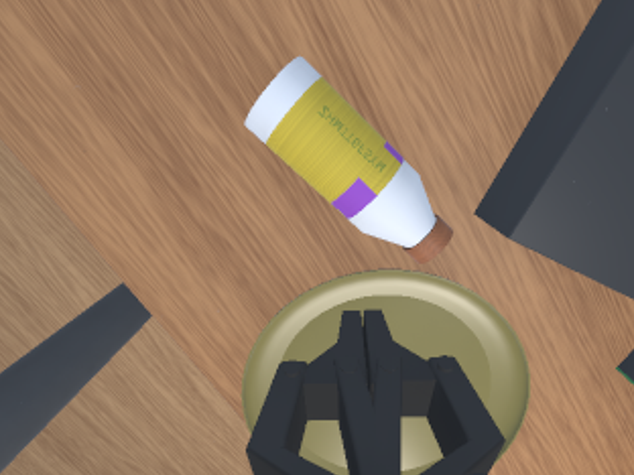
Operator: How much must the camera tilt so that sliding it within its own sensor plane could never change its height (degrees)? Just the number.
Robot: 17
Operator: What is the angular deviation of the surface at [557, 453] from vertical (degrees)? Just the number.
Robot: 90
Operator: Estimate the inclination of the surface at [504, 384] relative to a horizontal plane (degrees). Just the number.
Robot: 19
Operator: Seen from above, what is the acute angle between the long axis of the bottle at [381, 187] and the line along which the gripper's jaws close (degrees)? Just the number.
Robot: 44
